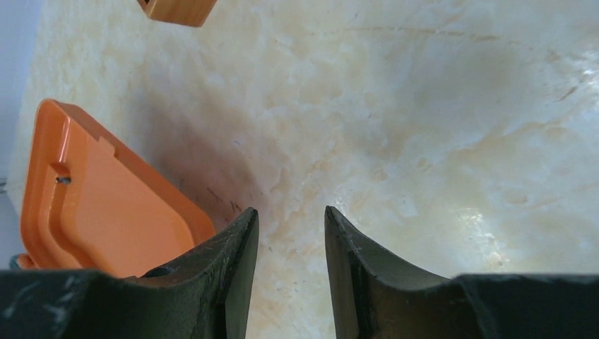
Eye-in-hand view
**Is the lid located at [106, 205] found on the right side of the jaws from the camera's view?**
No.

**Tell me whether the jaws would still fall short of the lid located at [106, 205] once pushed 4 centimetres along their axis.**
Yes.

